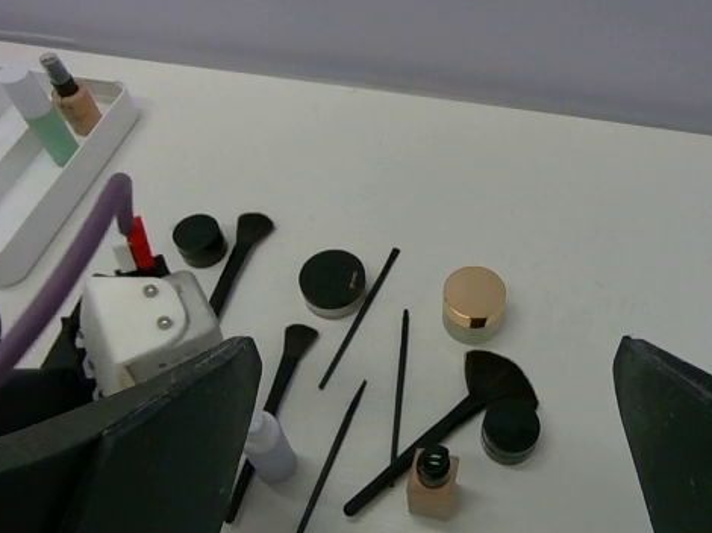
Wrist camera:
Cutting a strip off one side of this photo to lose the tan bottle at (67, 93) but keep the gold-lidded jar, which side should I cut, left or right?
Left.
With the photo rotated by one half turn, is the tan bottle at (67, 93) to the left or right of the gold-lidded jar?
Right.
Would a gripper nudging the green bottle at (37, 115) straight to the image's vertical midline push it right or left?
Right.
With a gradient filter shading the lower part of the frame, which of the gold-lidded jar or the tan bottle at (67, 93) receives heavier shading?
The gold-lidded jar.
